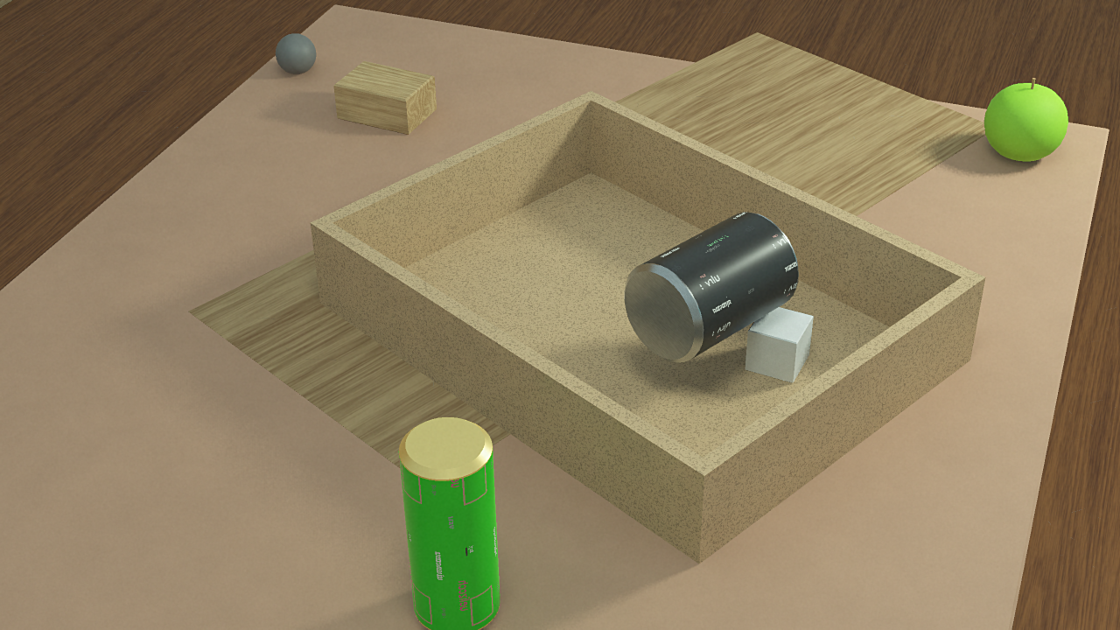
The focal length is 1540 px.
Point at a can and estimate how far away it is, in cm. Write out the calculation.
Pixel: (710, 286)
Opposite edges: (634, 329), (790, 243)
Span in the image = sqrt((790 - 634)^2 + (329 - 243)^2) = 178 px
True span: about 12.6 cm
Distance from the camera = focal length * true span / span in the image = 1540 * 12.6 / 178 = 109.0 cm
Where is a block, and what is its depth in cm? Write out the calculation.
Pixel: (385, 97)
Opposite edges: (334, 86), (436, 108)
Span in the image = sqrt((436 - 334)^2 + (108 - 86)^2) = 104 px
True span: about 9.7 cm
Distance from the camera = focal length * true span / span in the image = 1540 * 9.7 / 104 = 143.6 cm
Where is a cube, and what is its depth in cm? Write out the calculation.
Pixel: (779, 344)
Opposite edges: (769, 376), (787, 309)
Span in the image = sqrt((787 - 769)^2 + (376 - 309)^2) = 69 px
True span: about 5.1 cm
Distance from the camera = focal length * true span / span in the image = 1540 * 5.1 / 69 = 113.8 cm
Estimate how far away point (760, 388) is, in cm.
111.3
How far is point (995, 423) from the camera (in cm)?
108.3
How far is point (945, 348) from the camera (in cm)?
110.0
